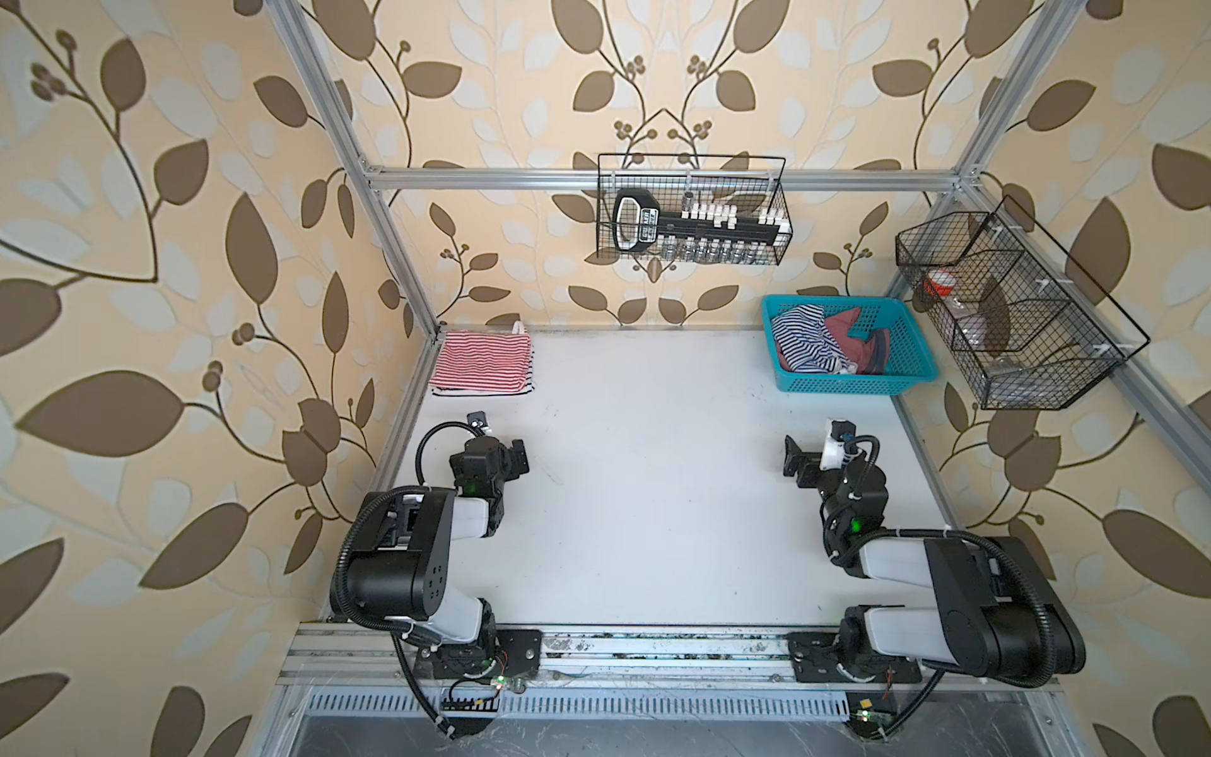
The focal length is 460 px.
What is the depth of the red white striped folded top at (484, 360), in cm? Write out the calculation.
True size: about 23.3 cm
Opposite edges: (435, 363), (533, 356)
Size in the image = sqrt((533 - 435)^2 + (363 - 356)^2) = 98 px
Distance = focal length * true size / size in the image = 460 * 23.3 / 98 = 109.4 cm
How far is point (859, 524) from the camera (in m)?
0.709
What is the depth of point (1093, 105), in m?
0.693
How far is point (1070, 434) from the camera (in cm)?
72.7
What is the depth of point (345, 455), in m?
0.916
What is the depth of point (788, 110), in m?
0.847
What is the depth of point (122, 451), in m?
0.522
